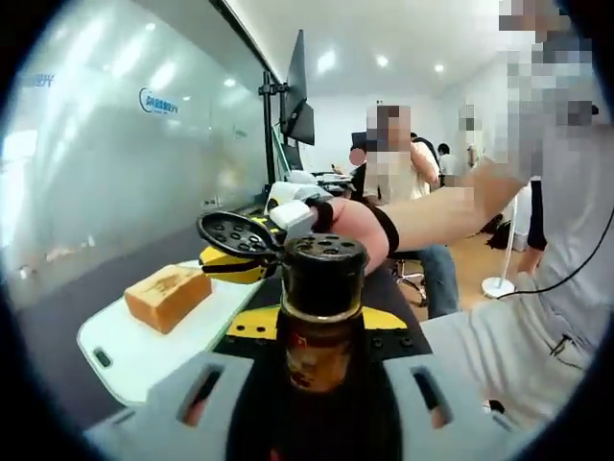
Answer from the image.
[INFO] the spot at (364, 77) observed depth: 86 inches
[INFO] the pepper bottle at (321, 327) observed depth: 3 inches
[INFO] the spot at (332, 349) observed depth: 3 inches
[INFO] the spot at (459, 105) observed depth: 84 inches
